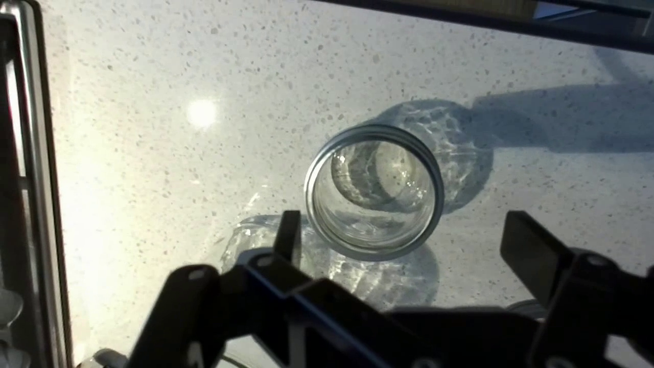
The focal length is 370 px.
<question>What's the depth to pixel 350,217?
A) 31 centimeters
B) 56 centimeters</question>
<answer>A) 31 centimeters</answer>
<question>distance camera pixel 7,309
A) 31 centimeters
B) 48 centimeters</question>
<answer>A) 31 centimeters</answer>
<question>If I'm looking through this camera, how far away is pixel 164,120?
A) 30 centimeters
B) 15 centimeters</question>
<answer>A) 30 centimeters</answer>
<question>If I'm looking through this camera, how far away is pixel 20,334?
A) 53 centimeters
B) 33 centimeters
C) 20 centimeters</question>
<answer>B) 33 centimeters</answer>
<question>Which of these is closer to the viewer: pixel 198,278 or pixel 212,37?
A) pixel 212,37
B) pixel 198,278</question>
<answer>B) pixel 198,278</answer>
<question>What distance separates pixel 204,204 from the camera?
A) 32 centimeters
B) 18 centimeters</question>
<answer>A) 32 centimeters</answer>
